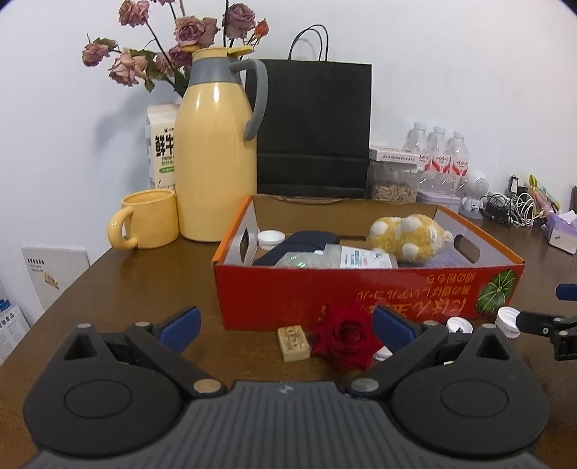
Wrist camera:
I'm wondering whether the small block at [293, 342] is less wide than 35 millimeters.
Yes

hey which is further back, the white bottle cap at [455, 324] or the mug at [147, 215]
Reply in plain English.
The mug is deeper.

